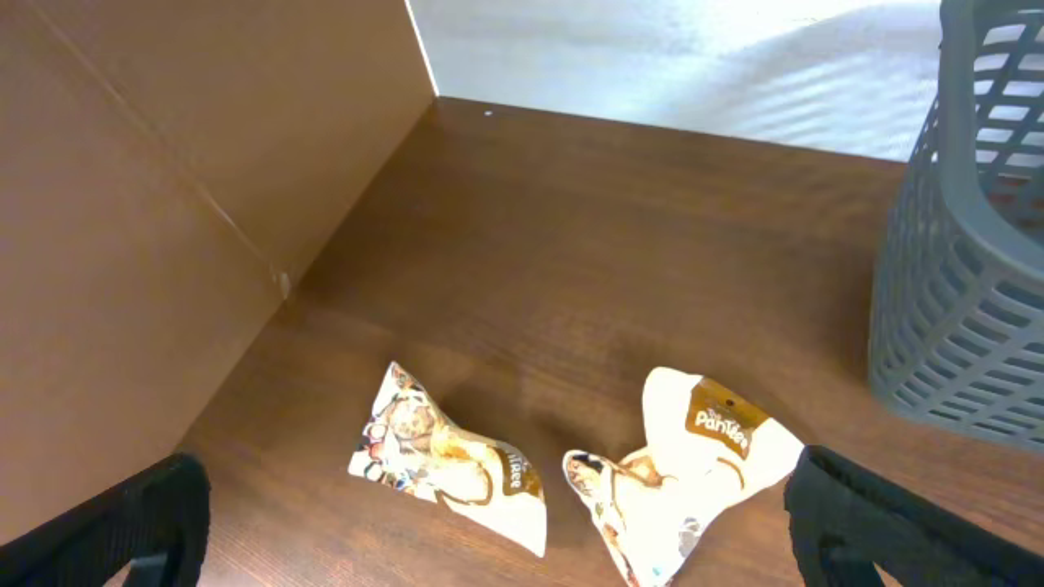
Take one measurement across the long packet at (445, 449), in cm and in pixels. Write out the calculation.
Real size ≈ 18.2 cm
Endpoints: (370, 417), (542, 492)
Size in pixels = √((542 − 370)² + (492 − 417)²) = 188 px
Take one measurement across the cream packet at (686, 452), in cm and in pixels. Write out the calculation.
Real size ≈ 17.4 cm
Endpoints: (600, 532), (743, 401)
Size in pixels = √((743 − 600)² + (532 − 401)²) = 194 px
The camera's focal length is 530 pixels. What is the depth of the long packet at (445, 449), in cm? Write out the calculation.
Distance = focal length × real size ÷ size in pixels = 530 × 18.2 ÷ 188 = 51.3 cm
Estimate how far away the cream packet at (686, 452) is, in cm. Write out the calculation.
Distance = focal length × real size ÷ size in pixels = 530 × 17.4 ÷ 194 = 47.5 cm
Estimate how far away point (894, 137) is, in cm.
63.2
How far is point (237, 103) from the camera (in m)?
0.57
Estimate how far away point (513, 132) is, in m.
0.81
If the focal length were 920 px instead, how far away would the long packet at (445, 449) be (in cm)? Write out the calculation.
Distance = focal length × real size ÷ size in pixels = 920 × 18.2 ÷ 188 = 89.1 cm
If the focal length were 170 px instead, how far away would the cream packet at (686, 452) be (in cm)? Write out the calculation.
Distance = focal length × real size ÷ size in pixels = 170 × 17.4 ÷ 194 = 15.2 cm
